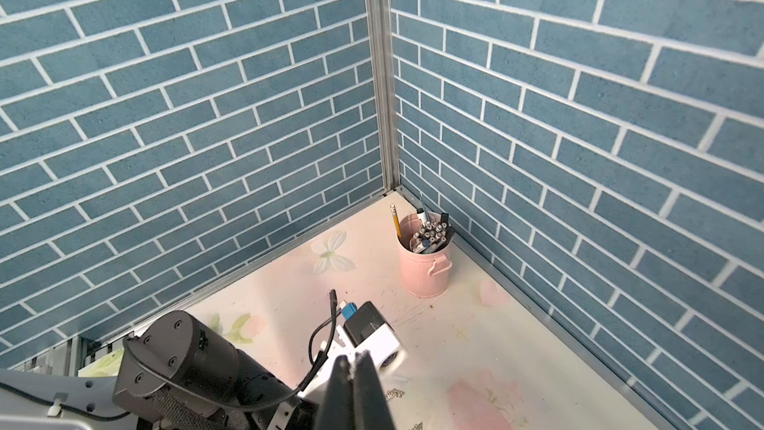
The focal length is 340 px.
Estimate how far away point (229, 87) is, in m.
0.58
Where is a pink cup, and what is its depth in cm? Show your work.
Pixel: (422, 267)
Opposite edges: (399, 256), (446, 255)
Size in pixels = √((446 − 399)² + (256 − 255)²) = 47 px
Real size ≈ 7.4 cm
Distance from the camera = focal length × real size / size in pixels = 340 × 7.4 / 47 = 53.5 cm
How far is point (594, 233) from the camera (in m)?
0.44
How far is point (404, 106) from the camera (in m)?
0.71
